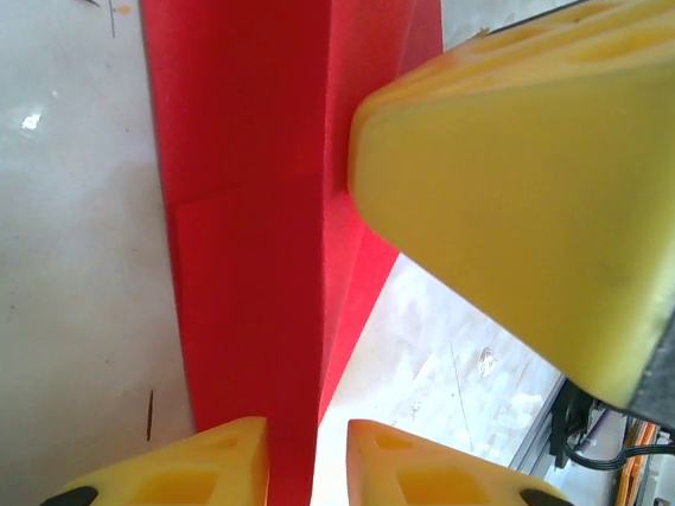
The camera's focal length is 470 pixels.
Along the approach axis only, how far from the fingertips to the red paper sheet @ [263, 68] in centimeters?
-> 0.8 centimeters
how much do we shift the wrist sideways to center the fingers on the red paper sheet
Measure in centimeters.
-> 0.7 centimeters to the left
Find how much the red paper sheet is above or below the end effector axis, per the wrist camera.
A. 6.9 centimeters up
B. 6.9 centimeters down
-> A
